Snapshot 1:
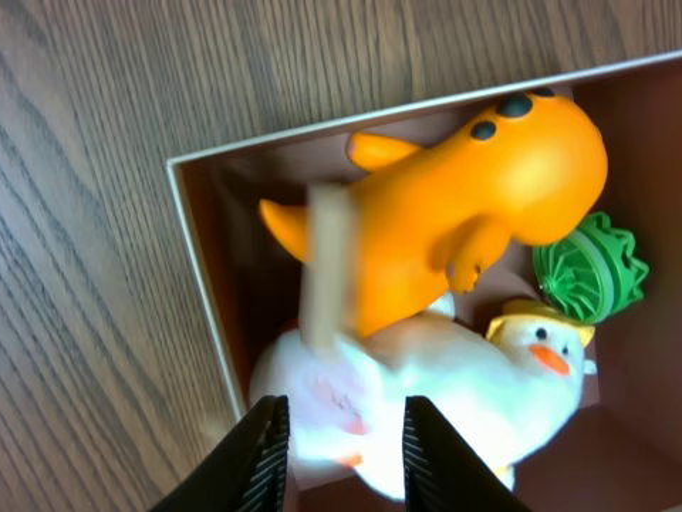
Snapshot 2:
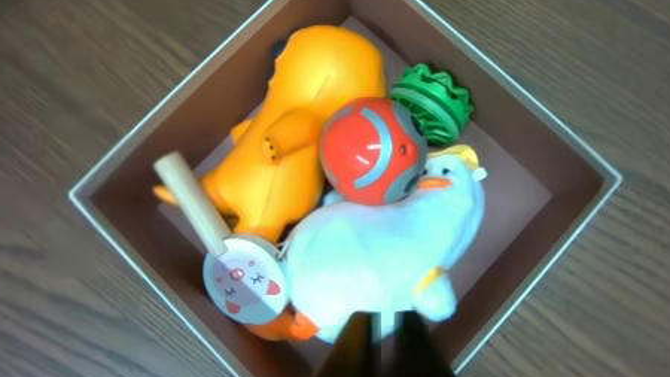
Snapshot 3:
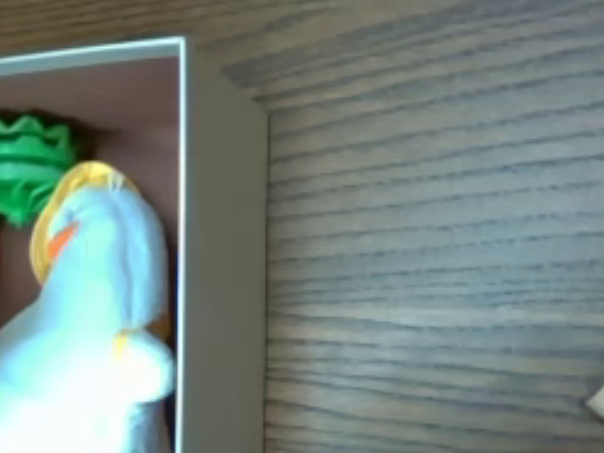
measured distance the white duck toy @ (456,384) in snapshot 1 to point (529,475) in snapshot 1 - 9.4 centimeters
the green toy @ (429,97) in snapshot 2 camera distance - 27.4 centimeters
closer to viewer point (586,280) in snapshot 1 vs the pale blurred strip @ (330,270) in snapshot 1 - the pale blurred strip @ (330,270) in snapshot 1
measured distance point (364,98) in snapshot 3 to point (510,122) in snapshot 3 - 5.5 centimeters
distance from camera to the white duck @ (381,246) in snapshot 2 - 24.3 centimeters
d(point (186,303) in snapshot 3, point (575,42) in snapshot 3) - 17.2 centimeters
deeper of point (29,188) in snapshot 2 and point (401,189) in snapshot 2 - point (29,188) in snapshot 2
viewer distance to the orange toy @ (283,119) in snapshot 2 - 25.4 centimeters
